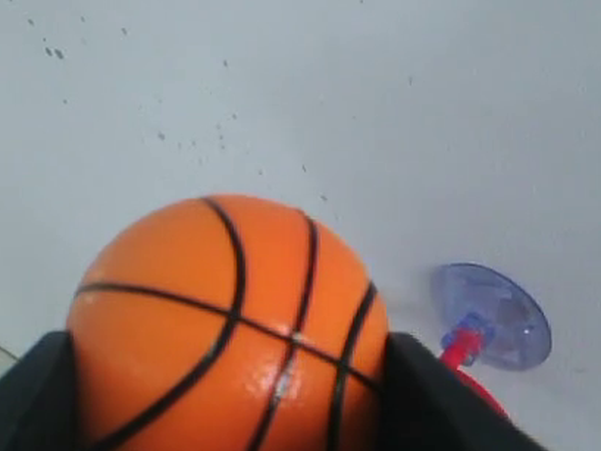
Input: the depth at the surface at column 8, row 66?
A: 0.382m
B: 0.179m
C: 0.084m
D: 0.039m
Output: A
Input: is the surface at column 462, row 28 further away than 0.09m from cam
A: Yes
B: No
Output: A
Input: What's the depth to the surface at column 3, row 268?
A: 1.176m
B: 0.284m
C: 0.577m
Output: C
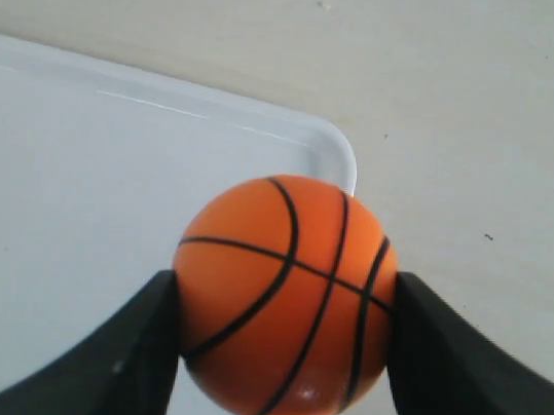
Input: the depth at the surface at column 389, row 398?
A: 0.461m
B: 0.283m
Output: B
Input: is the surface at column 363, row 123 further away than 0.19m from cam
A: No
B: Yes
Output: B
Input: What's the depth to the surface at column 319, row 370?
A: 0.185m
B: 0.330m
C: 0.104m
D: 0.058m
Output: C
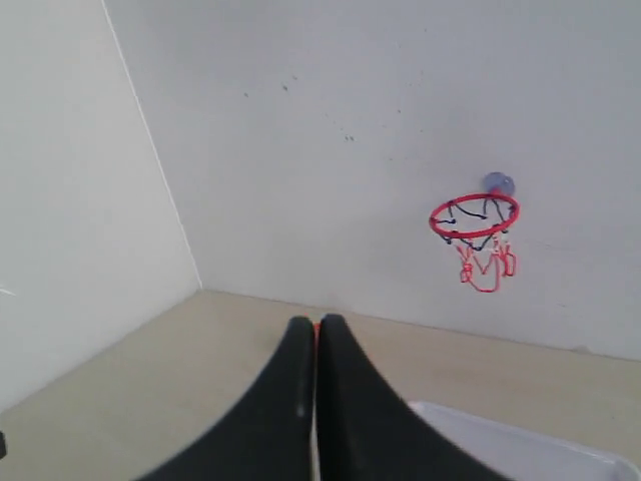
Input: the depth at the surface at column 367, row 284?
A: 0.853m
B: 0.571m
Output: A
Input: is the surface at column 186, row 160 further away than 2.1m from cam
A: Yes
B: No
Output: B
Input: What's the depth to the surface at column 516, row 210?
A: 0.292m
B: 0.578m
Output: B
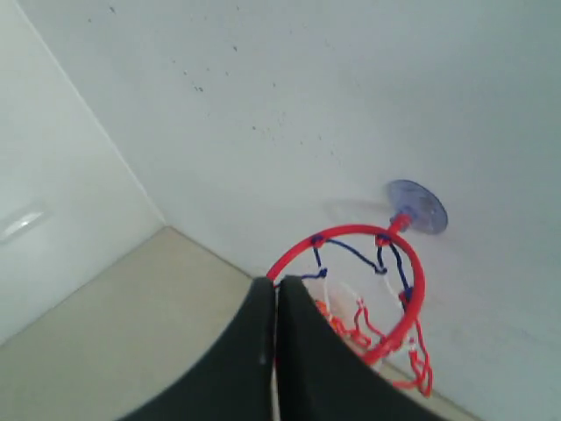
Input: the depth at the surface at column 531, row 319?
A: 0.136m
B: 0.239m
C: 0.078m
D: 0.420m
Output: B
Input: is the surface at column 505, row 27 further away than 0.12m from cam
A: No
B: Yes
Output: B
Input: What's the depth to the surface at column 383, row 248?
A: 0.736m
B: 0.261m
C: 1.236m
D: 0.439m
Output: B
